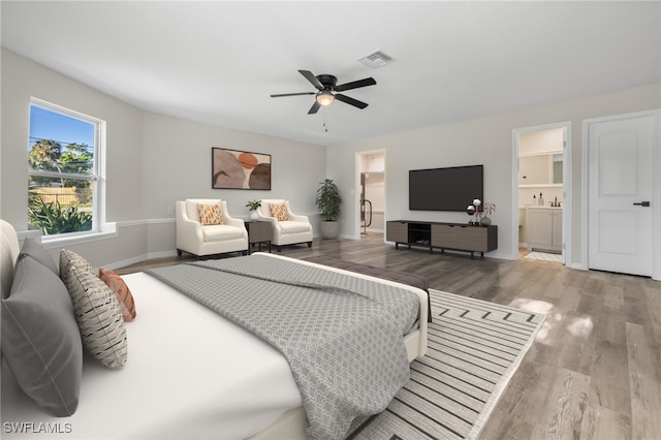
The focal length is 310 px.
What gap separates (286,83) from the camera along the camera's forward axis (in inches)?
144

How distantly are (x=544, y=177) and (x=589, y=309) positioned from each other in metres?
4.37

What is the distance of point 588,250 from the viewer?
4230 millimetres

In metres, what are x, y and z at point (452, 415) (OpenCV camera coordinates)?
(0.55, 0.89, 1.38)

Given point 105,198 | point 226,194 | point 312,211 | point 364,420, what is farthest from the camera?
point 312,211

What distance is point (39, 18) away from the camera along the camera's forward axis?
2.40 metres

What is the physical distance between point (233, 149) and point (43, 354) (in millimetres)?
5719

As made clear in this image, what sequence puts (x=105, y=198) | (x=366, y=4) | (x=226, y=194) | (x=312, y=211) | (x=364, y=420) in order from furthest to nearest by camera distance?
(x=312, y=211)
(x=226, y=194)
(x=105, y=198)
(x=366, y=4)
(x=364, y=420)

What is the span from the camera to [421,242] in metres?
5.73

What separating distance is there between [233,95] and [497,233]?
461cm

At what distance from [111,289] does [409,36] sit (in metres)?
2.83

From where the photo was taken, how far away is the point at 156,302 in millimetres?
1513

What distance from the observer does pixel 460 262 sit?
470 cm

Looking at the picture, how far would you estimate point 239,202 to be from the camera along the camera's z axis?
243 inches

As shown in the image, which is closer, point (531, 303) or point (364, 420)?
point (364, 420)

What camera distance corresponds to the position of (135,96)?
4.13 meters

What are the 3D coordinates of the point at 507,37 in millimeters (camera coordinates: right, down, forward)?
(1548, -1594, 2670)

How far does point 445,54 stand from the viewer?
2.97m

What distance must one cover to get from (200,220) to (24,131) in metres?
2.41

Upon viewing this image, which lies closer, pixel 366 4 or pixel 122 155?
pixel 366 4

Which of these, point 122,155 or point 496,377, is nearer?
point 496,377

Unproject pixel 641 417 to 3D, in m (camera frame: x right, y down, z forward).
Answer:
(1.38, 0.88, 1.36)

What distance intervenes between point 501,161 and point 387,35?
3.39 meters
